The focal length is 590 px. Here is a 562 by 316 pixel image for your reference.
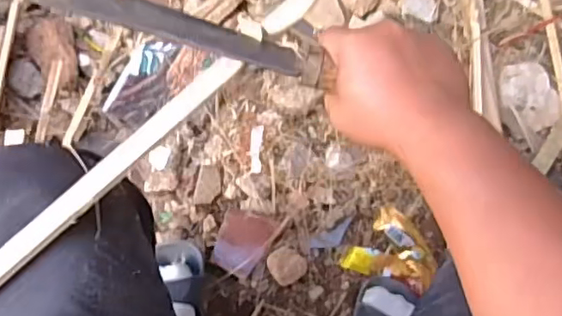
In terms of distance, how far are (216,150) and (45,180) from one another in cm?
41.0

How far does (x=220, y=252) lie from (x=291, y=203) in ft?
0.390

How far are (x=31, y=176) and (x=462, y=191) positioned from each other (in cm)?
30.3

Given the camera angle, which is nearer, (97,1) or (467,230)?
(467,230)

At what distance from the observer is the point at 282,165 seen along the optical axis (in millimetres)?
834

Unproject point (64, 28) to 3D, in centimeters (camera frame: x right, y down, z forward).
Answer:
(-31.3, -18.8, 85.6)

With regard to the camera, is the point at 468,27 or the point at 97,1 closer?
the point at 97,1

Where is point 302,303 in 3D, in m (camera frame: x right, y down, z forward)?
(0.028, 0.197, 0.796)

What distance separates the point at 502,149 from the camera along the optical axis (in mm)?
363

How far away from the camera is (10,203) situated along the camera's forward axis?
421 mm

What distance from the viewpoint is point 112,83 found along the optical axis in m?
0.858

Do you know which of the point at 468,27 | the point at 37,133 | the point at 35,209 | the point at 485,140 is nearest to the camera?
the point at 485,140

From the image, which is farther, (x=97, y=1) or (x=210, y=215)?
(x=210, y=215)

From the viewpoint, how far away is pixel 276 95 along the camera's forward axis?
2.899 feet

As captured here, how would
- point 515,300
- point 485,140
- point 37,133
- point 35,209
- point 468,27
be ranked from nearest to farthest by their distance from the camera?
point 515,300
point 485,140
point 35,209
point 37,133
point 468,27

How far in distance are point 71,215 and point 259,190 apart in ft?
1.422

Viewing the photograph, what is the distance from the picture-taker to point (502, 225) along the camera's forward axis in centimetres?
34.2

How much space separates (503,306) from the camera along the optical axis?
33.5 centimetres

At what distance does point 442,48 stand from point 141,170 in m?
0.536

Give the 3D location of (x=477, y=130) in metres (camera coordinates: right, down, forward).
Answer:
(0.124, -0.017, 0.372)

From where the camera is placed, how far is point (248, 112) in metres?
0.871

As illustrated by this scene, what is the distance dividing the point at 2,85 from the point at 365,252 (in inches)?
21.43

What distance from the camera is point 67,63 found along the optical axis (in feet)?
2.756
